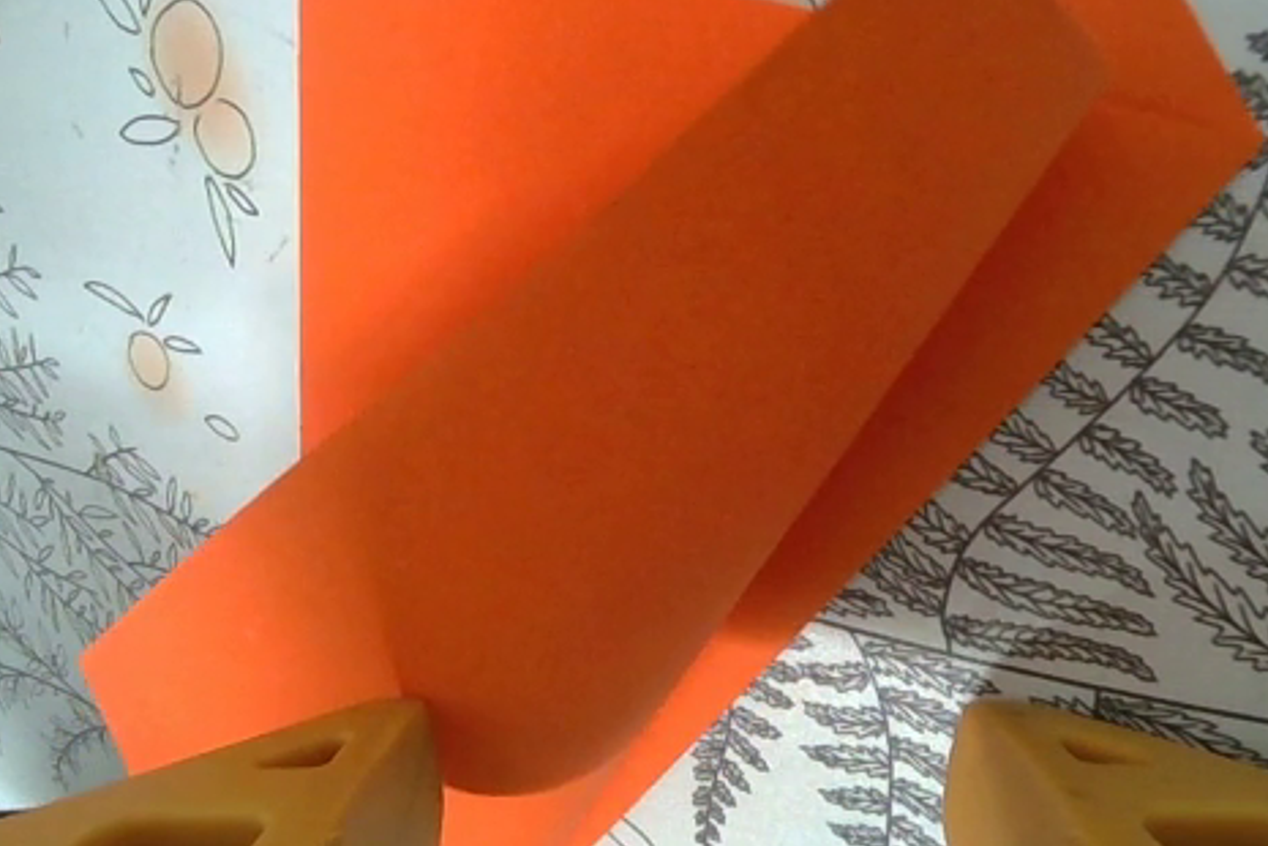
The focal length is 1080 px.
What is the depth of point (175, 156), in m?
0.124
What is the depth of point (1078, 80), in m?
0.066
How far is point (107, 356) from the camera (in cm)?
14.3
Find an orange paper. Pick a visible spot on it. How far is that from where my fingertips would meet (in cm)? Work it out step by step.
Where the fingertips would meet: pixel (704, 750), depth ~ 9.4 cm
Orange paper: pixel (661, 312), depth ~ 7.5 cm
Forward = object depth - fingertip depth = 7.5 - 9.4 = -1.9 cm
Right of the fingertips ~ -0.3 cm
Down from the fingertips ~ -3.7 cm
Distance = sqrt(forward**2 + right**2 + down**2) = sqrt((-1.9)**2 + (-0.3)**2 + (-3.7)**2) = 4.2 cm
